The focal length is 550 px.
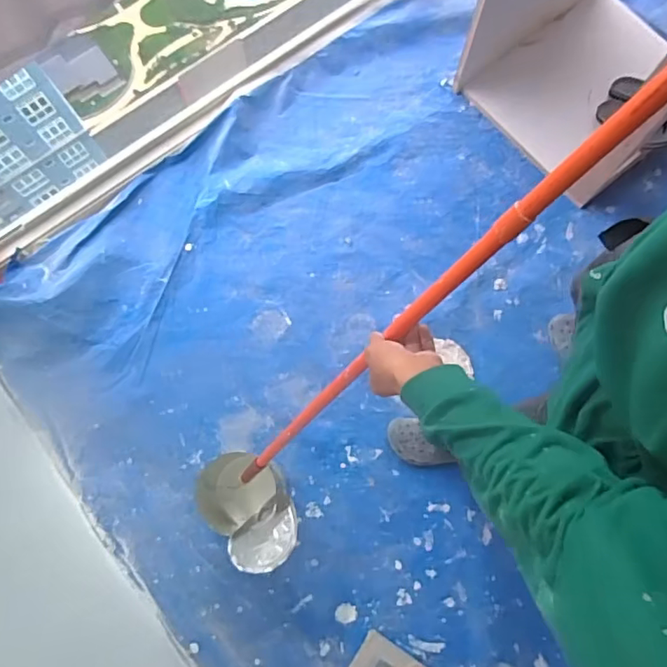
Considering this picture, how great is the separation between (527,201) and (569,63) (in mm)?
1340

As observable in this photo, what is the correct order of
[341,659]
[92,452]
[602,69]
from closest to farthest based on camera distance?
[341,659], [92,452], [602,69]

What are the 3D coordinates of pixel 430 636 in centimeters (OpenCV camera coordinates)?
(21.1, 65.8, 118.4)

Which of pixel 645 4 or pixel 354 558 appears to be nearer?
pixel 354 558

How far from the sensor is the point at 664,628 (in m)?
0.24

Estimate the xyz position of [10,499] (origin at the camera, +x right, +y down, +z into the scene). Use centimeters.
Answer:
(-73.4, 37.9, 124.1)

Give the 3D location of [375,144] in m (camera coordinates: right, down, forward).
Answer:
(0.114, -0.517, 1.493)

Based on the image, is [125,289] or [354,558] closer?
[354,558]

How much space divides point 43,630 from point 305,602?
544 mm

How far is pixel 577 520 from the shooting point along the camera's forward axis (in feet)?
1.23

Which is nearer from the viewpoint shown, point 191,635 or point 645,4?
point 191,635

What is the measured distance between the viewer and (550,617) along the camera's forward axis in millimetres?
368

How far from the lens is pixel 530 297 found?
4.593ft

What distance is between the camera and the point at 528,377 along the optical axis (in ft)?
4.42

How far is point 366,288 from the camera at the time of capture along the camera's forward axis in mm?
1400

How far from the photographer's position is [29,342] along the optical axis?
4.477ft

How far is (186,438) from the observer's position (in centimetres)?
132.7

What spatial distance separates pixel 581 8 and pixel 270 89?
94.9 centimetres

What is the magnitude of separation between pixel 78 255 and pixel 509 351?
3.730ft

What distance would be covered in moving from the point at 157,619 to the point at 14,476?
46.8 centimetres

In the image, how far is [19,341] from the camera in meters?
1.36

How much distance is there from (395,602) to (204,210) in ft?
3.52

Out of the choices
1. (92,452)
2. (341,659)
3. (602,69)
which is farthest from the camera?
(602,69)
